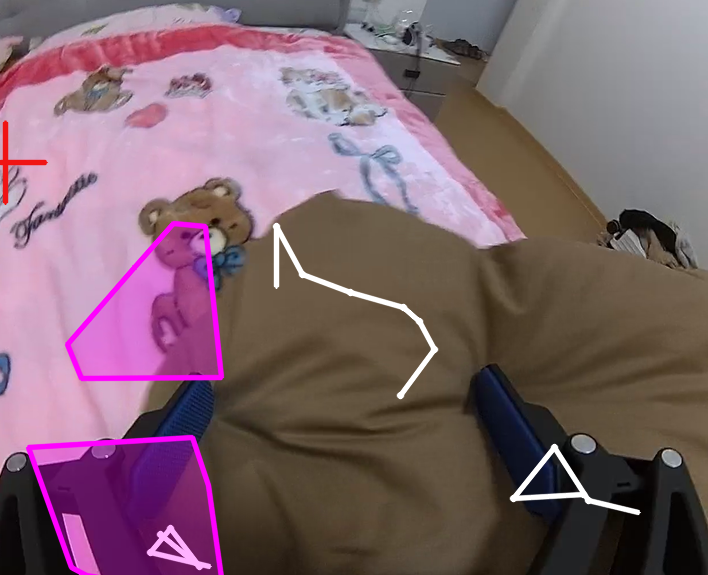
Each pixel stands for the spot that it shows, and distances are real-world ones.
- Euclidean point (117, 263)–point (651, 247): 1.67 m
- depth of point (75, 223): 0.31 m
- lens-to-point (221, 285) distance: 0.32 m
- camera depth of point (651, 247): 1.07 m
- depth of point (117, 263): 0.30 m
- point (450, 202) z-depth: 0.52 m
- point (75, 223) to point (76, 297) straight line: 0.11 m
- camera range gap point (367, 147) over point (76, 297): 0.27 m
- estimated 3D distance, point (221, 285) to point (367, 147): 0.34 m
